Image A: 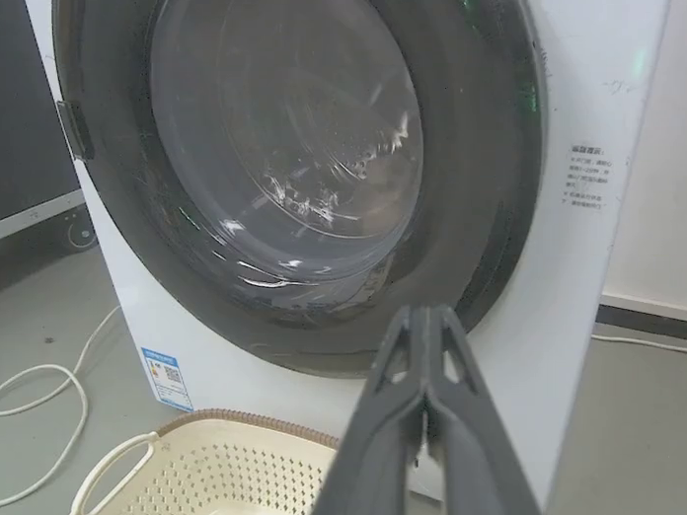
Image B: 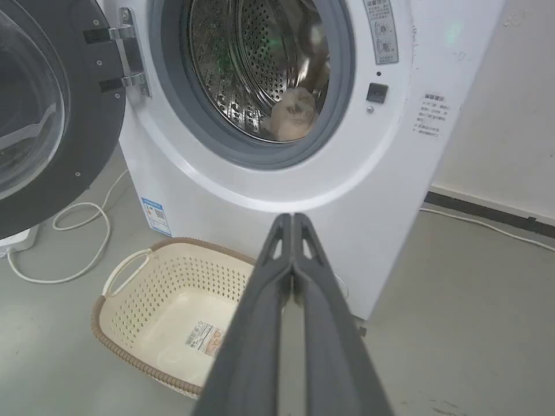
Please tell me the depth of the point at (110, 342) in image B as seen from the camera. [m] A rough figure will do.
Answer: 0.43
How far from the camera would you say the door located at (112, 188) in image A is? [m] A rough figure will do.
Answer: 0.57
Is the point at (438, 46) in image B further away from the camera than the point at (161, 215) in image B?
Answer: Nope.
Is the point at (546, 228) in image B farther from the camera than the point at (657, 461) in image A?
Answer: Yep.
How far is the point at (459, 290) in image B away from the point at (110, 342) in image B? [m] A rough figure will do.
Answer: 0.76
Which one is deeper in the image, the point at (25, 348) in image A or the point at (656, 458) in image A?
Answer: point at (25, 348) in image A
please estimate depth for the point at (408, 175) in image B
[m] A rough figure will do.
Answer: 0.37
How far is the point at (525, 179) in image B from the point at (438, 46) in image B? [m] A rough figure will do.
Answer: 0.75
